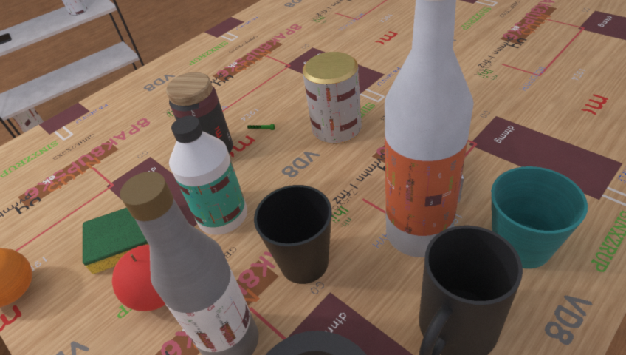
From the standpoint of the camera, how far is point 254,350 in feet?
1.486

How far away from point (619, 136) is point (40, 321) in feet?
2.452

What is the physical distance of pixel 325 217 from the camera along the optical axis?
1.564 ft

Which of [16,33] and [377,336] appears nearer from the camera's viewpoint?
[377,336]

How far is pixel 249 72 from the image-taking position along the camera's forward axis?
2.677 ft

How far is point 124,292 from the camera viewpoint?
459mm

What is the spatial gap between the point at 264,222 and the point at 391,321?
165 millimetres

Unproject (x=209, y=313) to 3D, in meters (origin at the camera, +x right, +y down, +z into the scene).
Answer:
(-0.085, 0.112, 0.370)

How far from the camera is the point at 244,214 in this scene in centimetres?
57.3

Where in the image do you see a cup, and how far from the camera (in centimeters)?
(294,225), 51.5 centimeters

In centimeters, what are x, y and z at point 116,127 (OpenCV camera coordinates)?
(-32.6, -8.2, 74.8)

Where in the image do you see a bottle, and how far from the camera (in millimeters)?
(190, 271), 339 millimeters

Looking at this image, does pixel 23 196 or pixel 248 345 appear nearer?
pixel 248 345

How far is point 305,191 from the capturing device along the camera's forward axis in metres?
0.482

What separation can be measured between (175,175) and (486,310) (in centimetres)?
34.1

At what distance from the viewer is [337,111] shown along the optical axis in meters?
0.607

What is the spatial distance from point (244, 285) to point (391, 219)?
0.180 m

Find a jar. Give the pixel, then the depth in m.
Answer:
[199, 104], 0.583 m

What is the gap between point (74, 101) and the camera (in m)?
2.305
